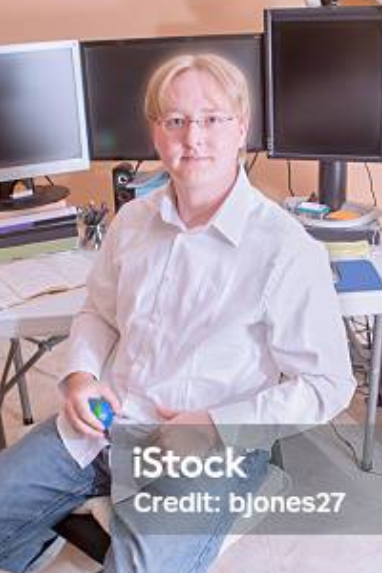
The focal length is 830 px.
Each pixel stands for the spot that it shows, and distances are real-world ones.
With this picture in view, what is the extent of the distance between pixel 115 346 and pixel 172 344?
7.9 inches

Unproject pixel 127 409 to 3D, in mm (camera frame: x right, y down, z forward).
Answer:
(-126, 244, 1646)

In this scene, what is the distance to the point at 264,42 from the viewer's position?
2203mm

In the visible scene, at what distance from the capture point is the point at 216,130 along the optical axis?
1580 millimetres

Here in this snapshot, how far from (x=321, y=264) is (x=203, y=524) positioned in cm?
52

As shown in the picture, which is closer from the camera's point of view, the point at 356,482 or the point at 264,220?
the point at 264,220

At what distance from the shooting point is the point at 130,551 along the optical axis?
1.44m

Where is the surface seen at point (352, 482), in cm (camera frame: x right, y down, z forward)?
(44, 54, 227)

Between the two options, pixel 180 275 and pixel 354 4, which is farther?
pixel 354 4

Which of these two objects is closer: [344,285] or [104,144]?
[344,285]

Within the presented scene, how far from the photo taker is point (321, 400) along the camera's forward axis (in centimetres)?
152

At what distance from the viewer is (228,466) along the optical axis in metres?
1.54

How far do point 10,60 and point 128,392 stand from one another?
3.37ft

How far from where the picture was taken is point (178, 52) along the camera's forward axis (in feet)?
7.37

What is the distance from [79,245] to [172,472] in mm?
865

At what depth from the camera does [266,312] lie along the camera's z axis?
155 cm

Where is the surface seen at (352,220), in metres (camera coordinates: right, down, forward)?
(0.43, -0.17, 2.20)

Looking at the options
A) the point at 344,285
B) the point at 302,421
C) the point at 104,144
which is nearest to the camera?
the point at 302,421

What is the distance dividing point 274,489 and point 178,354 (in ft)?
1.05

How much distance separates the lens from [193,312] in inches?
63.3

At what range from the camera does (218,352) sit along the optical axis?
62.2 inches

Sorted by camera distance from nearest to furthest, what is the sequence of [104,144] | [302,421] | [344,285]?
1. [302,421]
2. [344,285]
3. [104,144]

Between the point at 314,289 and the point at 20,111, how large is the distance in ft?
3.61
